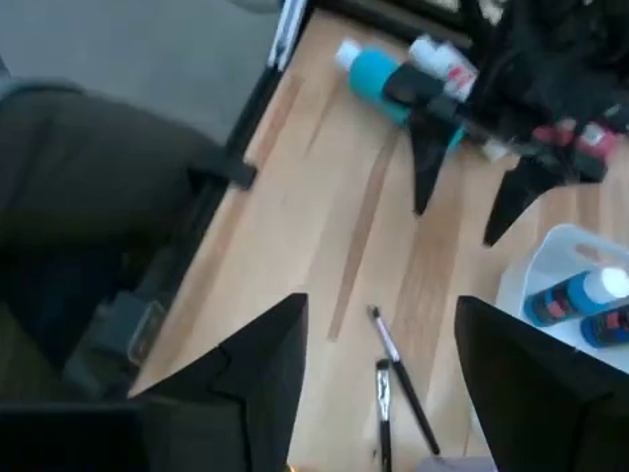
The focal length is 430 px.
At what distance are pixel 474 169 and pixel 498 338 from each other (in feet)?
1.42

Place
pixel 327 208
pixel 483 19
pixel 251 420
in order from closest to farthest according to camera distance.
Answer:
pixel 251 420 < pixel 327 208 < pixel 483 19

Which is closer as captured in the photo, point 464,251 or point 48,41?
point 464,251

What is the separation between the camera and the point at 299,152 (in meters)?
0.45

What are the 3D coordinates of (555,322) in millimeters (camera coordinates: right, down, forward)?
(226, 81, 388)

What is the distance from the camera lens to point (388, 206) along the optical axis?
0.44 metres

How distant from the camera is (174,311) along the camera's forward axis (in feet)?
1.21

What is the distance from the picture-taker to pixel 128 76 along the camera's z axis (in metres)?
1.39

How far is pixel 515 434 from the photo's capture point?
7.4 centimetres

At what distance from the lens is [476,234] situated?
17.39 inches

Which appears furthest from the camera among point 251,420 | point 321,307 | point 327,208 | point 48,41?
point 48,41

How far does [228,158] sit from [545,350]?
1.266ft

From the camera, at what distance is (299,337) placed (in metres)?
0.09

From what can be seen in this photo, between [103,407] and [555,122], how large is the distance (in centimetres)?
32.4

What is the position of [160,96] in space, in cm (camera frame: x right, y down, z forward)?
(-47.9, -43.6, 137.6)

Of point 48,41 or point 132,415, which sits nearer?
point 132,415

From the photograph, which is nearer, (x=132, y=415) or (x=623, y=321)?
(x=132, y=415)

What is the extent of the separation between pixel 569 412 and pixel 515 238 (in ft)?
1.41

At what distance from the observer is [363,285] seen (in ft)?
1.32

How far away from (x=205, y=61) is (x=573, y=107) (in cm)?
138.2

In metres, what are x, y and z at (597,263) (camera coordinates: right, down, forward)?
(0.287, 0.028, 0.415)

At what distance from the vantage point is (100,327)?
0.30 metres

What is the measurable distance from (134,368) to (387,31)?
1.521ft
